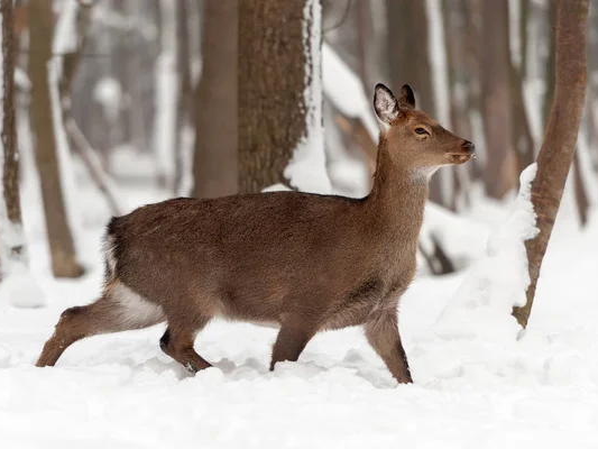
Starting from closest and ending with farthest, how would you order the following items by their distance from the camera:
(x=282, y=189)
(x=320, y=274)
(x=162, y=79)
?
(x=320, y=274)
(x=282, y=189)
(x=162, y=79)

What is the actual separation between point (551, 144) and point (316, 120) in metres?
2.52

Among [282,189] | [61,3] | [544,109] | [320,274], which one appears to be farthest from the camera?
[61,3]

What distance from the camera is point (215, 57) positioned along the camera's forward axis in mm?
27023

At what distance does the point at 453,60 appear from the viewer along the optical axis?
63.4 metres

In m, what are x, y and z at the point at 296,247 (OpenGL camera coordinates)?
(-0.01, -0.15, -13.52)

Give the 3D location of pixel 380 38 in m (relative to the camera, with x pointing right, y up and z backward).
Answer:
(2.69, 6.09, -69.48)

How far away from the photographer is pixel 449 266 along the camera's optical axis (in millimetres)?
27097

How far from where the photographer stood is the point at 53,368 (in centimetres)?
1190

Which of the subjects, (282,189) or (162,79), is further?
(162,79)

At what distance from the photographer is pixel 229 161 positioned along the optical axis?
88.5ft

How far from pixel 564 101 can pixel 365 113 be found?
8.94 m

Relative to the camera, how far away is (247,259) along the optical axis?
1367 cm

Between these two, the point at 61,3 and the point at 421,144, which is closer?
the point at 421,144

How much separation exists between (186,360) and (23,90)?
18403 millimetres

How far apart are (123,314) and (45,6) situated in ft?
52.9

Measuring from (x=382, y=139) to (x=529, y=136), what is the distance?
18.2m

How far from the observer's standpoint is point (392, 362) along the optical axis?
1385cm

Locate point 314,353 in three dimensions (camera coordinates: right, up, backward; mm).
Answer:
(114, -934, -15414)

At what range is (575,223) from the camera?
35252mm

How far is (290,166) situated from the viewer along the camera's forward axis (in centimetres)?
1755

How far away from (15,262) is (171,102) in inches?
1782

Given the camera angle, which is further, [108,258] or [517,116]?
[517,116]
